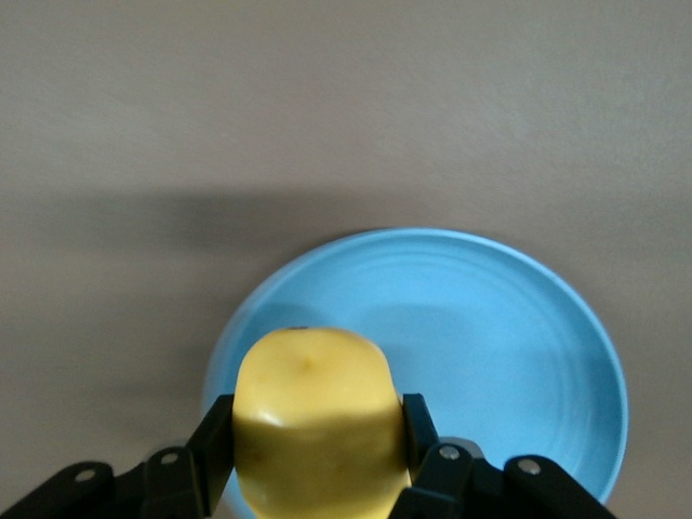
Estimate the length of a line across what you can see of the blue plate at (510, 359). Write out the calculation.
Physical size ≈ 17.4 cm
Edges: (248, 299), (625, 389)
Size in pixels = √((625 - 248)² + (389 - 299)²) = 388 px
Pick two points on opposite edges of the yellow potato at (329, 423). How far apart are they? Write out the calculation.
Physical size ≈ 5.6 cm
Edges: (233, 423), (402, 423)
Size in pixels = 402 - 233 = 169 px
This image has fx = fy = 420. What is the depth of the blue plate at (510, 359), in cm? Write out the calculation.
Depth = focal length × physical size / size in pixels = 420 × 17.4 / 388 = 18.8 cm
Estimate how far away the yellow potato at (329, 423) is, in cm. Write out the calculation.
Depth = focal length × physical size / size in pixels = 420 × 5.6 / 169 = 13.9 cm
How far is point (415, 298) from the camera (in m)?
0.199
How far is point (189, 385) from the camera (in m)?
0.227
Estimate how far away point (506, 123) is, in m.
0.189
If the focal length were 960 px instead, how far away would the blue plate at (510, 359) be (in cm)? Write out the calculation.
Depth = focal length × physical size / size in pixels = 960 × 17.4 / 388 = 43.1 cm
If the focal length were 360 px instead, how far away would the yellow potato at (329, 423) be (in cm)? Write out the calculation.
Depth = focal length × physical size / size in pixels = 360 × 5.6 / 169 = 11.9 cm
